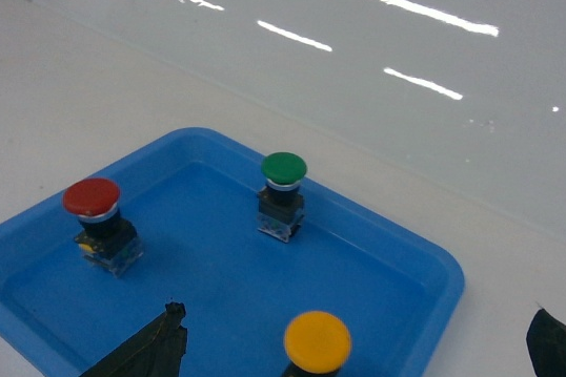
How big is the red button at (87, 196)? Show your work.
Actual size ≈ 3.8 cm
Opposite edges: (63, 196), (118, 196)
Size in pixels = 118 - 63 = 55 px
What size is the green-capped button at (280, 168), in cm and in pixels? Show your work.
Actual size ≈ 3.7 cm
Opposite edges: (261, 168), (306, 168)
Size in pixels = 306 - 261 = 45 px
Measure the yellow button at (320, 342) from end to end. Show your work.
Actual size ≈ 3.8 cm
Opposite edges: (284, 342), (350, 342)
Size in pixels = 350 - 284 = 66 px
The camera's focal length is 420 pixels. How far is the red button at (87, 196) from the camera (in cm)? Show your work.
Depth = focal length × actual size / size in pixels = 420 × 3.8 / 55 = 29.0 cm
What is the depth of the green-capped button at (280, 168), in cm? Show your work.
Depth = focal length × actual size / size in pixels = 420 × 3.7 / 45 = 34.5 cm
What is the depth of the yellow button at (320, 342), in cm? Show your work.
Depth = focal length × actual size / size in pixels = 420 × 3.8 / 66 = 24.2 cm
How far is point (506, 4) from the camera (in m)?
0.42
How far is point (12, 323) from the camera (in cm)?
27.4
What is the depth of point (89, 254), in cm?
32.9
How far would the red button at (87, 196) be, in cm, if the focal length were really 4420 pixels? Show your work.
Depth = focal length × actual size / size in pixels = 4420 × 3.8 / 55 = 305.4 cm
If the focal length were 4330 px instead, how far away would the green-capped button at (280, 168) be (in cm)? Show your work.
Depth = focal length × actual size / size in pixels = 4330 × 3.7 / 45 = 356.0 cm
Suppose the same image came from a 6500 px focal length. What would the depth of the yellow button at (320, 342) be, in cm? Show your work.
Depth = focal length × actual size / size in pixels = 6500 × 3.8 / 66 = 374.2 cm
